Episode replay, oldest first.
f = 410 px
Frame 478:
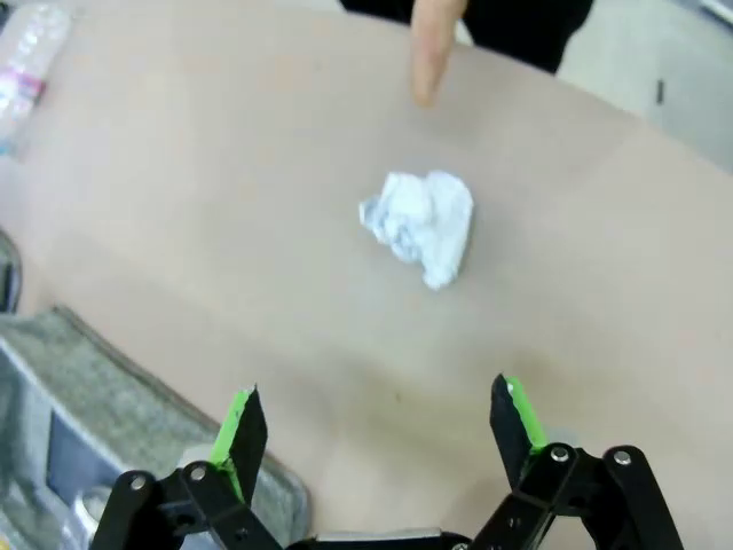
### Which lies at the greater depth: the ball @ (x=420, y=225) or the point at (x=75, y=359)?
point at (x=75, y=359)

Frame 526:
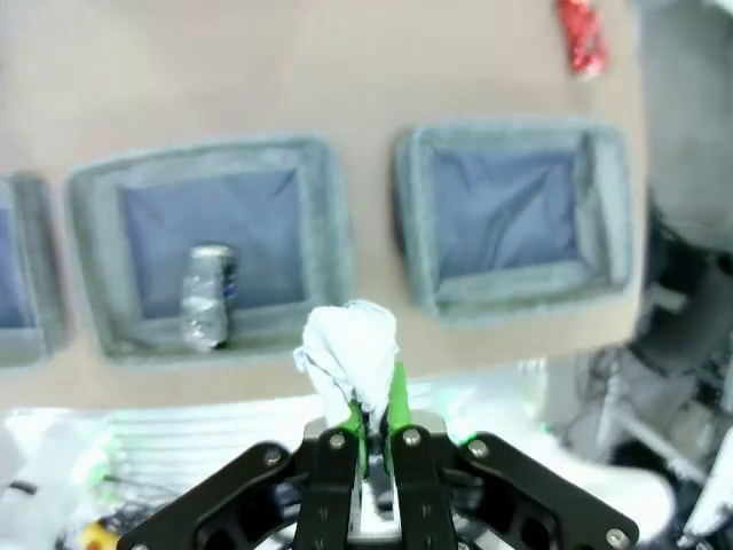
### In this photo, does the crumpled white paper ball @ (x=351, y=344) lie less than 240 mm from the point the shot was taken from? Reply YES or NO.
YES

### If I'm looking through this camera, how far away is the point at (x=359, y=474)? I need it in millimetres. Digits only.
98

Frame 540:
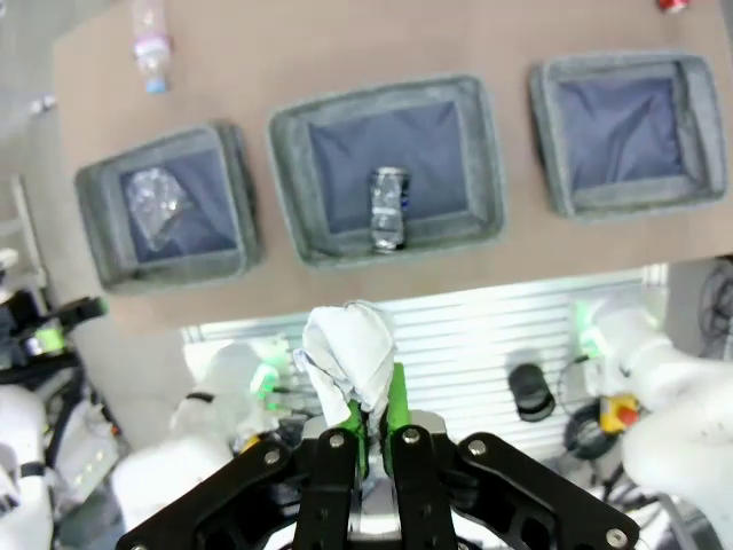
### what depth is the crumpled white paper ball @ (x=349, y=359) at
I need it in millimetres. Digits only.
130

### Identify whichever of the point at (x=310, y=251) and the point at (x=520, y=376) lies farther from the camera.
point at (x=520, y=376)

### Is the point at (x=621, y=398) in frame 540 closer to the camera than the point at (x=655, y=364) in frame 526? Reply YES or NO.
YES

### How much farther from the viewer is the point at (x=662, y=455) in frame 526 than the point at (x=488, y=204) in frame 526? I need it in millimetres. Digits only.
835

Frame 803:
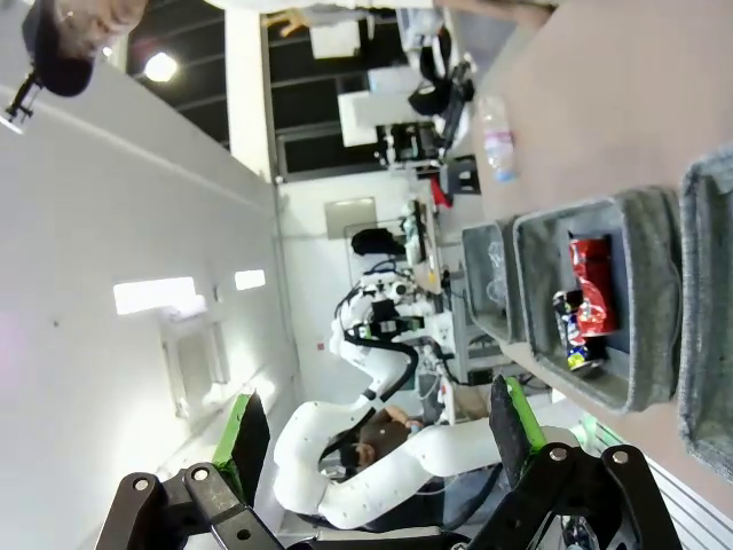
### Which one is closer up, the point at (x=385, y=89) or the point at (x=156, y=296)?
point at (x=156, y=296)

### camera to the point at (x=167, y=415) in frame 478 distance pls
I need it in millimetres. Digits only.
234

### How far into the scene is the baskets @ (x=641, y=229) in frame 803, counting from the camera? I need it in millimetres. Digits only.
326

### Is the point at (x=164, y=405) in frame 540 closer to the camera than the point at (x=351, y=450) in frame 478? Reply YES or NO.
NO

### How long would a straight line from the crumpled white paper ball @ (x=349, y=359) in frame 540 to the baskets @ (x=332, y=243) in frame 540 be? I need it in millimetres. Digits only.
498

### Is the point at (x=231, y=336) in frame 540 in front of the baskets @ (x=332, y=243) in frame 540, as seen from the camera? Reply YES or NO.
NO

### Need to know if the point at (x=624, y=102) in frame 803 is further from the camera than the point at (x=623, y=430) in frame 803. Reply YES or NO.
NO

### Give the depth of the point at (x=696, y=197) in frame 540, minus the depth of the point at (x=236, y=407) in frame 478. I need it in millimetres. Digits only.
354

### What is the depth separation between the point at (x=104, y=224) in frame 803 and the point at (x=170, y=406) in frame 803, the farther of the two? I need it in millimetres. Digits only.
391

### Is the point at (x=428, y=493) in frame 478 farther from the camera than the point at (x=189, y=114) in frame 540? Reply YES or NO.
NO

